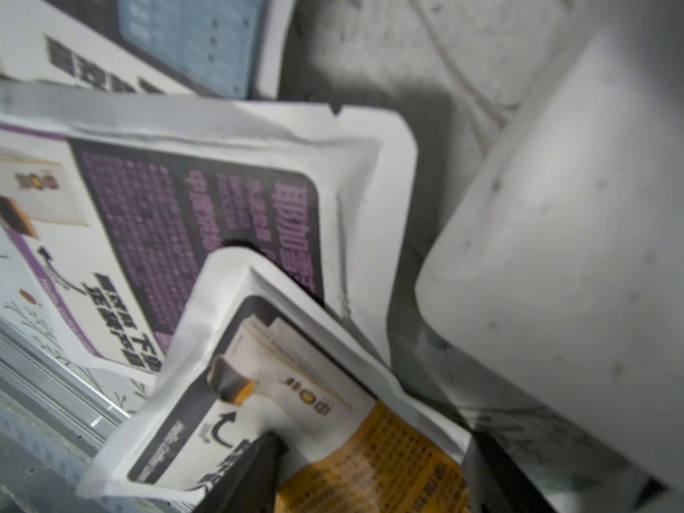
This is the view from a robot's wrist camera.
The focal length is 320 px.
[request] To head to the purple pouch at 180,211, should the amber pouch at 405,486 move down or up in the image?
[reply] Up.
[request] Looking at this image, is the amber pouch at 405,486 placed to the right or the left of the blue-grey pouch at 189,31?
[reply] Right.
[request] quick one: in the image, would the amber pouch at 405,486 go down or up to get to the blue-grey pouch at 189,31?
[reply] Up.
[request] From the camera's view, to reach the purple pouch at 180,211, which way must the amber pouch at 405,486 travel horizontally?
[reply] Left.
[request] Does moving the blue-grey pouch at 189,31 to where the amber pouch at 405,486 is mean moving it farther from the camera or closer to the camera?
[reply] Farther.
